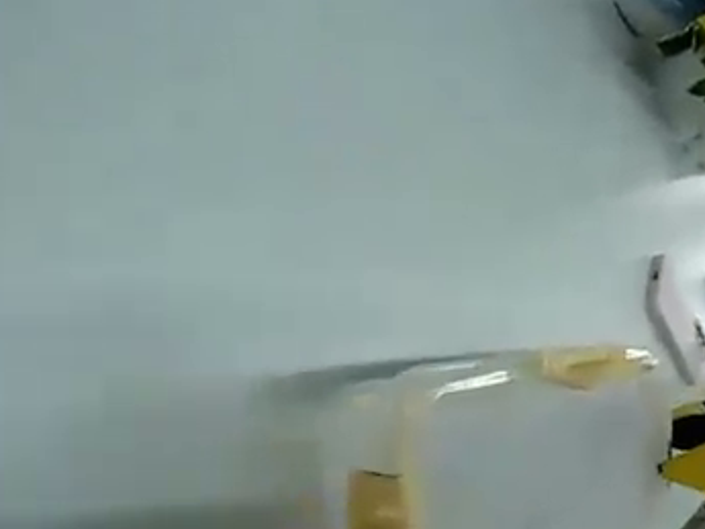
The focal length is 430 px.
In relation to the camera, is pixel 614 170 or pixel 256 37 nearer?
pixel 256 37

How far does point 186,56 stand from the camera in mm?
171

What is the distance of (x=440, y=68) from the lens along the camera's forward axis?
24.6 centimetres

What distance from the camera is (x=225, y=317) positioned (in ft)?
0.520

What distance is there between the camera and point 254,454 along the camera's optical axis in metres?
0.150

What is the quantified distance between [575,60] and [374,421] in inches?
14.95

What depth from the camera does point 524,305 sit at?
0.775ft

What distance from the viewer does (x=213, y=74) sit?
0.577 feet

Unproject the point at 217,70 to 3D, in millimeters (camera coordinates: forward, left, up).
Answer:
(177, 65, 90)

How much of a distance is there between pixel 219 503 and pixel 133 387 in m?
0.053

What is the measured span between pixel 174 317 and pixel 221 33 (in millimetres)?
133

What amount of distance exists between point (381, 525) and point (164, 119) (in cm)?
16.9

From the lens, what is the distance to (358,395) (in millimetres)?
176

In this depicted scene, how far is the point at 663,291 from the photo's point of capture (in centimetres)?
32.9

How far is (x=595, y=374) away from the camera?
14.0cm

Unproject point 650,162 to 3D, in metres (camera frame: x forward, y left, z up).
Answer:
(0.397, -0.323, 0.135)

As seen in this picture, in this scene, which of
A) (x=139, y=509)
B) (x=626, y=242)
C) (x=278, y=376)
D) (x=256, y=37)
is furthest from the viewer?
(x=626, y=242)

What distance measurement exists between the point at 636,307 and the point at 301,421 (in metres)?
0.303

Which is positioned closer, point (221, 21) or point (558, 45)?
point (221, 21)

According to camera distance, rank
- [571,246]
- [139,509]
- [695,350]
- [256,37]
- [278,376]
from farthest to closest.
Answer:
1. [695,350]
2. [571,246]
3. [256,37]
4. [278,376]
5. [139,509]

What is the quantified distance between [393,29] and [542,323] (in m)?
0.203

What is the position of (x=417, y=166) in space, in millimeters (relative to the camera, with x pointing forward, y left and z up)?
(219, -32, 51)

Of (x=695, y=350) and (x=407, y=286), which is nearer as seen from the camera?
(x=407, y=286)
